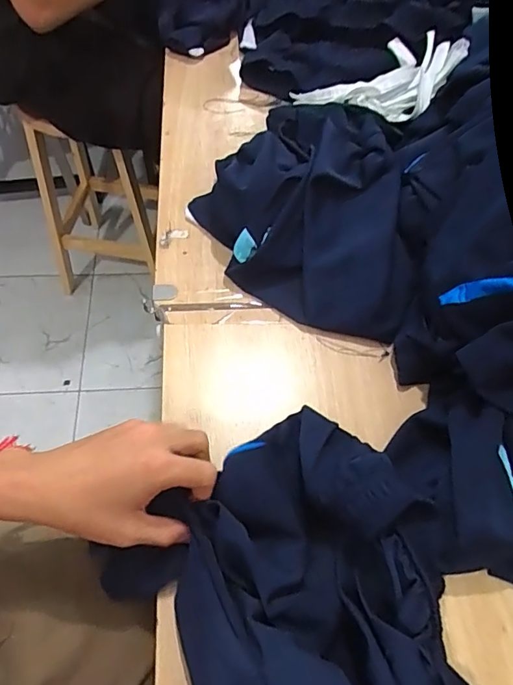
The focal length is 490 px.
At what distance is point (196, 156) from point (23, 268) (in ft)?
3.758

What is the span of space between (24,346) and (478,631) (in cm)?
141.6

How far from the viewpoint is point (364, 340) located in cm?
55.5

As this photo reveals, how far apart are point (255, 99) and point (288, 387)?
503 mm

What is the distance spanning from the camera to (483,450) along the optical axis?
0.423 metres

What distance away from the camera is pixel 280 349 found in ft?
1.779

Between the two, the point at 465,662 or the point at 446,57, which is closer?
the point at 465,662

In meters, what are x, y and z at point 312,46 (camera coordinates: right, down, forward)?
(0.088, -0.464, 0.774)

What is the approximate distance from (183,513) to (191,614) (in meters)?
0.078

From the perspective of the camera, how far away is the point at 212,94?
0.792 m

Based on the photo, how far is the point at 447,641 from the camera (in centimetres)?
41.4

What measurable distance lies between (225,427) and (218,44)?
689 mm

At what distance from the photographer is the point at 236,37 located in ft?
2.760

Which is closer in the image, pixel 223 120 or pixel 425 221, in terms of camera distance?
pixel 425 221

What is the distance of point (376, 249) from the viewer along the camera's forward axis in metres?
0.573

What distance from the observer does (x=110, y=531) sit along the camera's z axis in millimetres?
369

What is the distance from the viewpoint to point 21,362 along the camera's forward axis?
1.468 metres

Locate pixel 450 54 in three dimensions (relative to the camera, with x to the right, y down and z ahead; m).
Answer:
(0.269, -0.398, 0.682)

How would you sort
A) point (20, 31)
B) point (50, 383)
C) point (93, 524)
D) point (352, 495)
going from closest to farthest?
point (93, 524) → point (352, 495) → point (20, 31) → point (50, 383)

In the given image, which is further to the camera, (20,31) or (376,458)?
(20,31)

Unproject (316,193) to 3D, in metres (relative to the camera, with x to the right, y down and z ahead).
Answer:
(0.070, -0.174, 0.574)

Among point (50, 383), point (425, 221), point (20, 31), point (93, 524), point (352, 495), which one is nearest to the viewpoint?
point (93, 524)

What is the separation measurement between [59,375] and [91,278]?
36.5 cm
